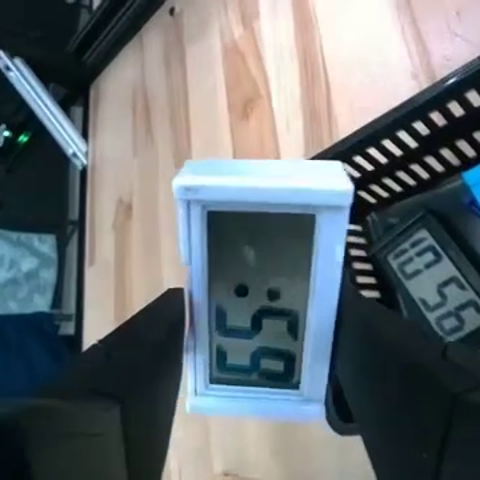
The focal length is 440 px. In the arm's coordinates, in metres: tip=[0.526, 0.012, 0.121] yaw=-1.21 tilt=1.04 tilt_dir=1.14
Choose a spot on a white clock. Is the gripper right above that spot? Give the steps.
White clock: at (263, 208)
Going straight down, the gripper lands at: (267, 313)
Error right in the picture ≈ 0.018 m
Error up in the picture ≈ 0.018 m
Picture right, in the arm's axes = (cos(yaw), sin(yaw)) = (cos(-1.21), sin(-1.21)) = (0.353, -0.936)
Picture up, in the arm's axes = (-sin(yaw), cos(yaw)) = (0.936, 0.353)
Move = error right × picture right + error up × picture up = 0.018 × (0.353, -0.936) + 0.018 × (0.936, 0.353) = (0.023, -0.010) m
New position = tip + move = (0.526, 0.012) + (0.023, -0.010) = (0.549, 0.002) m
Length of the move = √(0.023² + (-0.010)²) = 0.025 m
Lined up (within 0.02 m)? 0.025 ≥ 0.02, so no
